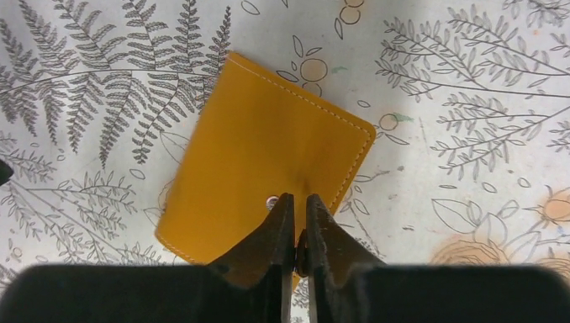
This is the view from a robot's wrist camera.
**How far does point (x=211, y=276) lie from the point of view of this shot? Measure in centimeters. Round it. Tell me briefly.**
Relative to the camera, point (x=211, y=276) sits at a depth of 3 cm.

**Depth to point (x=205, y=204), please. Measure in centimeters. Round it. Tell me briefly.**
Point (x=205, y=204) is at a depth of 18 cm.

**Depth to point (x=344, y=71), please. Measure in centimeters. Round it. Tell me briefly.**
From the lens, point (x=344, y=71) is about 17 cm away.

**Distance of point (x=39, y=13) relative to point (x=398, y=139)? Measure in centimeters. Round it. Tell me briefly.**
The vector from point (x=398, y=139) to point (x=39, y=13) has a length of 19 cm.

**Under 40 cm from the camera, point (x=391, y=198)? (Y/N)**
Y

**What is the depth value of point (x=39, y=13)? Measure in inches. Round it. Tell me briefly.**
Measured from the camera, point (x=39, y=13) is 7 in away.

